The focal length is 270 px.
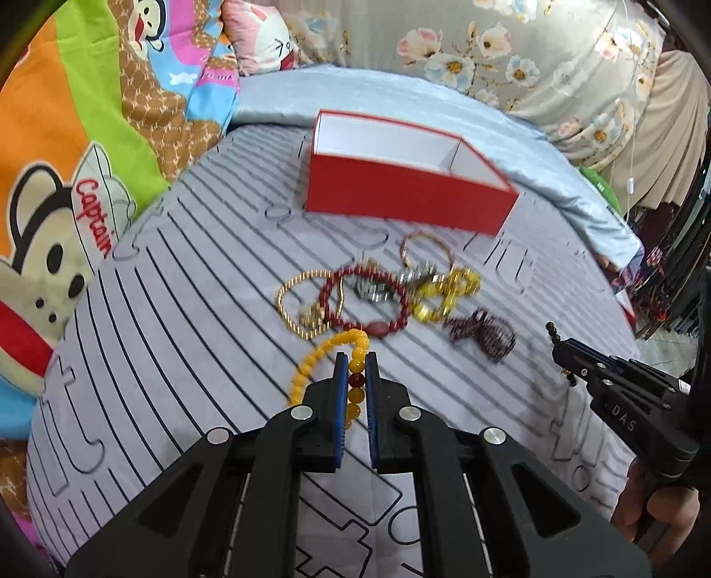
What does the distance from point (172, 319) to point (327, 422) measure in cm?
15.6

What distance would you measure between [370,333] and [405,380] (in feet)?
0.134

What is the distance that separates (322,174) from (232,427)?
21.4 cm

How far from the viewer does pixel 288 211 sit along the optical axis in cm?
26.1

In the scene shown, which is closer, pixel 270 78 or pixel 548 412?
pixel 548 412

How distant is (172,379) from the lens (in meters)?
0.139

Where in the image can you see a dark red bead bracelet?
[368,300]

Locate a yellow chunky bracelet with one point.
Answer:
(444, 291)

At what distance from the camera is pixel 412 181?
9.54 inches

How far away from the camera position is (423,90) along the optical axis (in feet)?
2.824

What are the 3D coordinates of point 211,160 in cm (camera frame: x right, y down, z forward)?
(-20.2, -17.9, 31.4)

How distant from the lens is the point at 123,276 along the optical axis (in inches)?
6.85

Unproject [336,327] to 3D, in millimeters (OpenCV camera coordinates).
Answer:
(-14, 26, 189)

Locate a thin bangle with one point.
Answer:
(426,248)

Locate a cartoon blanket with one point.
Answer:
[66,155]

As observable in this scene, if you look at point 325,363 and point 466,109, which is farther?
point 466,109

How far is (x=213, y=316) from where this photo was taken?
175 millimetres

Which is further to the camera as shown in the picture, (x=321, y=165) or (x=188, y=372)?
(x=321, y=165)

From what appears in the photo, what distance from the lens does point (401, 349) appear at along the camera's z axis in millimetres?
188

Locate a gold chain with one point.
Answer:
(295, 303)

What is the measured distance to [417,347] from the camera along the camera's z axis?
19.1 cm

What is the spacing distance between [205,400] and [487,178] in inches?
15.18

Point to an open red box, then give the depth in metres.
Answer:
[400,195], 0.257 metres
